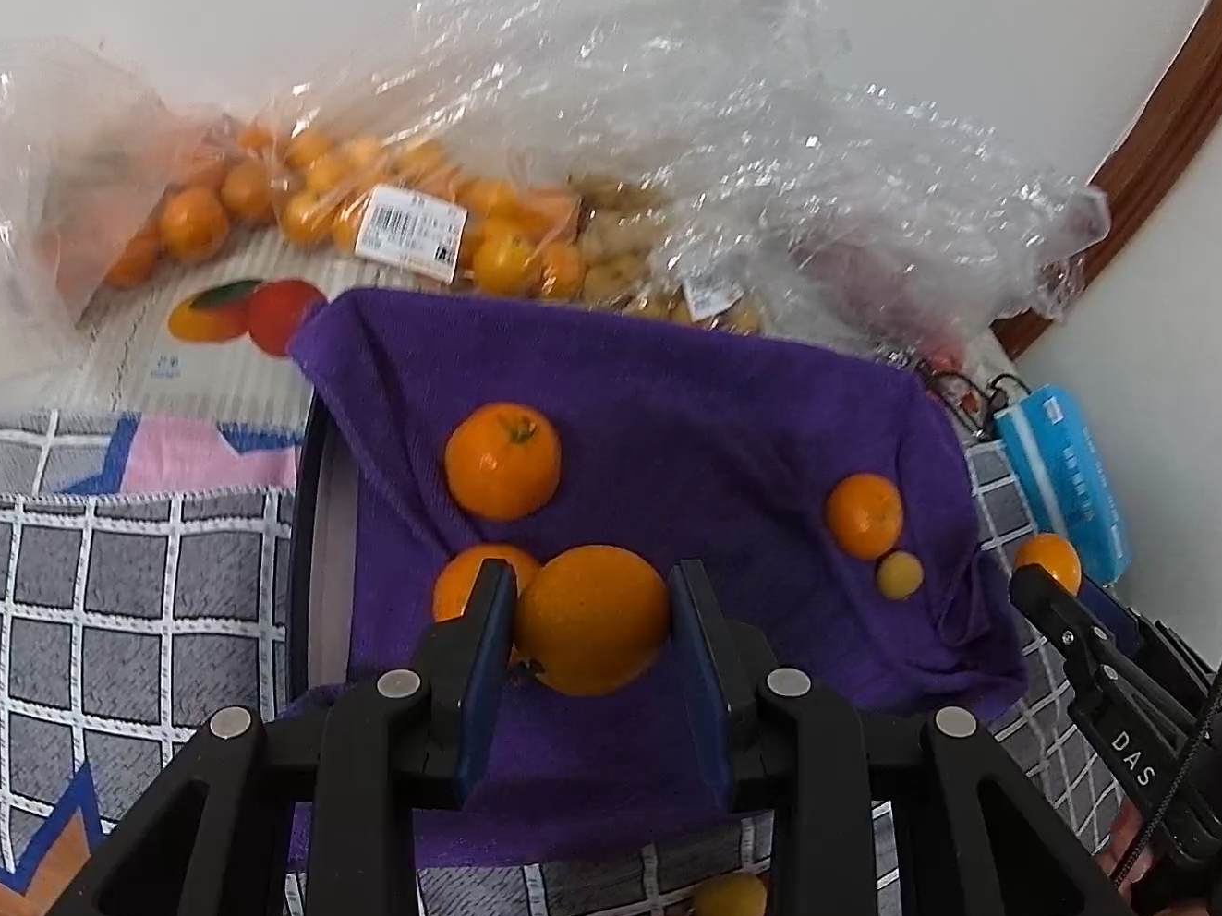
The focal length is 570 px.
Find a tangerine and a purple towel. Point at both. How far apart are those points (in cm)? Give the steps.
Tangerine: at (592, 621), depth ≈ 10.7 cm
Purple towel: at (710, 446), depth ≈ 26.6 cm
Gap in the image plane ≈ 6.4 cm
Depth gap = 26.6 - 10.7 = 15.9 cm
Distance = √(gap in the image plane² + depth gap²) = √(6.4² + 15.9²) = 17.1 cm
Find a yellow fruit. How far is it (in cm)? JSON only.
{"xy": [731, 900], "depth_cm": 14.5}
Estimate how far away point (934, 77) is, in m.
0.307
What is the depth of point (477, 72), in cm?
22.6
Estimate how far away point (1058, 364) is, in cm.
49.6
